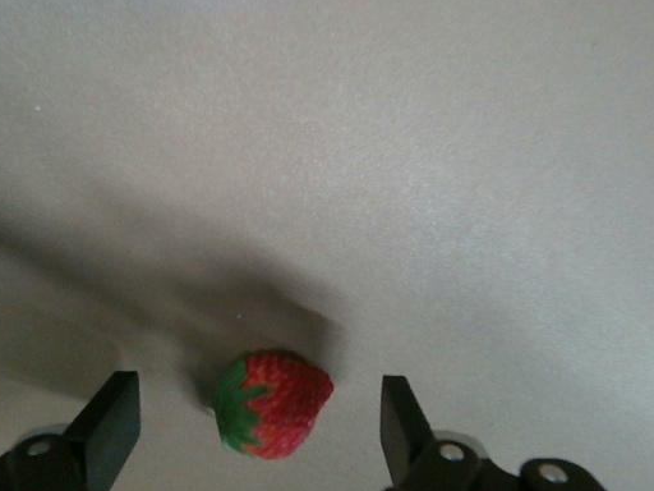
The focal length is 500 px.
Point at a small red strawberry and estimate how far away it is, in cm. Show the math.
Location: (271, 395)
Edge pixels: (240, 451), (293, 353)
Size in the image = √((293 - 240)² + (451 - 353)²) = 111 px
True size ≈ 3.5 cm
Depth = focal length · true size / size in the image = 500 · 3.5 / 111 = 15.8 cm
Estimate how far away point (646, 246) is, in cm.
18.2
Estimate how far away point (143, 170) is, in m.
0.141
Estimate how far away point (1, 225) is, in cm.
13.8
